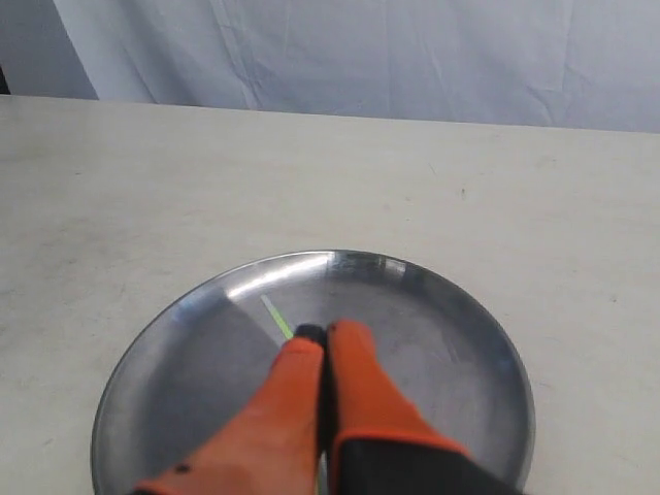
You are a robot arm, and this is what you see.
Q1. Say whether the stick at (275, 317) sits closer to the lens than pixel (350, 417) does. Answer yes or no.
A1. No.

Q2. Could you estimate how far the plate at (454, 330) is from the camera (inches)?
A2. 13.8 inches.

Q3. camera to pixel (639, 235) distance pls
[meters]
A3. 0.429 meters.

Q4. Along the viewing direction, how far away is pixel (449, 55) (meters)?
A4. 0.691 meters.

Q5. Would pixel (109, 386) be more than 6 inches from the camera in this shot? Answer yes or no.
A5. Yes.

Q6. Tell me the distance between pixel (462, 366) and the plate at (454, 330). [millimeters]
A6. 28 millimeters.

